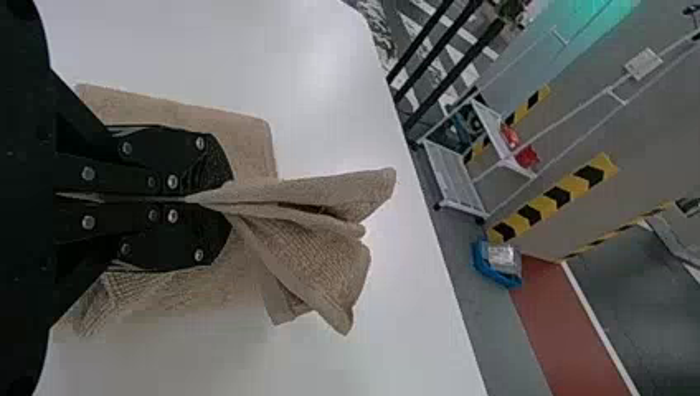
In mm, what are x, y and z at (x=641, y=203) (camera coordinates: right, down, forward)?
(1728, 45, 2146)

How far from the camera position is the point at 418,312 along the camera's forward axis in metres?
0.41

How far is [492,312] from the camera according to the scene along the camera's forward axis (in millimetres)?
1890

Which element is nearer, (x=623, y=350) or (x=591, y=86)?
(x=591, y=86)

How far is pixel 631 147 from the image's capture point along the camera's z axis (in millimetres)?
1744

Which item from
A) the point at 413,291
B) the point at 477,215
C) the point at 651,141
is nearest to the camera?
the point at 413,291

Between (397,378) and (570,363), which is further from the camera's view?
(570,363)

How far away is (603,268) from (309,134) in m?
3.60

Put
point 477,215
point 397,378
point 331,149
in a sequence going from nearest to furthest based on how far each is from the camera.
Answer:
point 397,378 < point 331,149 < point 477,215

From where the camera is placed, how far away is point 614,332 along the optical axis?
2.54m

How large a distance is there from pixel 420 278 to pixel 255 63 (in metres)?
0.39

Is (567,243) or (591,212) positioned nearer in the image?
(591,212)

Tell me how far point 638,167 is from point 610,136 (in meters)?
0.23

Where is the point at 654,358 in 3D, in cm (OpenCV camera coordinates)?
(221.1, 120.2, 263.0)

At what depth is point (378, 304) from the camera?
0.39 metres

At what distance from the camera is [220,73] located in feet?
1.55

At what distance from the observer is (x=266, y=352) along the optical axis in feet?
0.96

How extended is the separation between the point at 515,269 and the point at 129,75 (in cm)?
204.5

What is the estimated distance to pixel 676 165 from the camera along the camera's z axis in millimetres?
1881

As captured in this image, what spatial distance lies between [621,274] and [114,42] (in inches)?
162.41

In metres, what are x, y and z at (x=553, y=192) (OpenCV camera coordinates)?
(1.126, -0.024, 2.023)

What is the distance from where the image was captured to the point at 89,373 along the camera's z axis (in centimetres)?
22.2

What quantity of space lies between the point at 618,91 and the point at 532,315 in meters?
1.32
